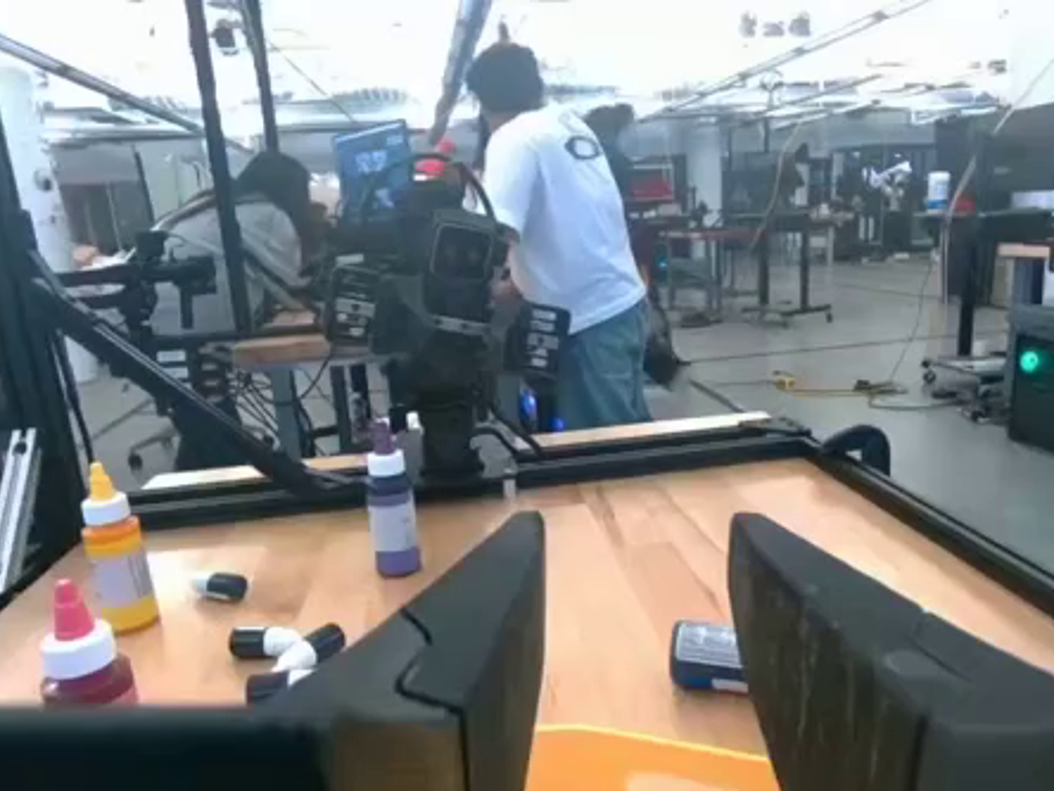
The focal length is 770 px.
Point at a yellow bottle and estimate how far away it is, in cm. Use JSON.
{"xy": [110, 535], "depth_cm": 51.7}
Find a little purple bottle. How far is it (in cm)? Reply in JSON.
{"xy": [390, 488], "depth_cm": 57.7}
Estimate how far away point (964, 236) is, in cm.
362.3
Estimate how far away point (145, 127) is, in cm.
419.6
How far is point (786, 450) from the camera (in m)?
0.80
